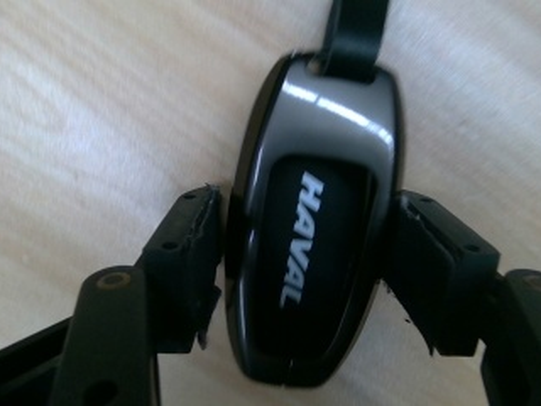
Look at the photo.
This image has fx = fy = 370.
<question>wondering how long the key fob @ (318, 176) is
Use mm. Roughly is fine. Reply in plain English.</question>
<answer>Estimated 72 millimetres.</answer>
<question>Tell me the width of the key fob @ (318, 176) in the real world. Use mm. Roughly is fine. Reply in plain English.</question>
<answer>36 millimetres, roughly.</answer>
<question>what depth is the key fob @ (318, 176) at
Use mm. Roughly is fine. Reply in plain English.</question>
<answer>Approximately 79 millimetres.</answer>
